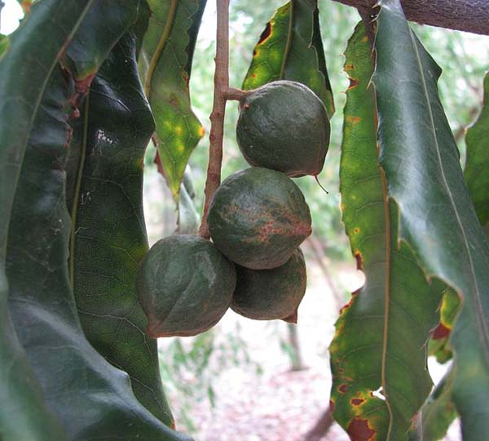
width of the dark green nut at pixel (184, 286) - 3 cm.
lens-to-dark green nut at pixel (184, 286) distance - 31 cm.
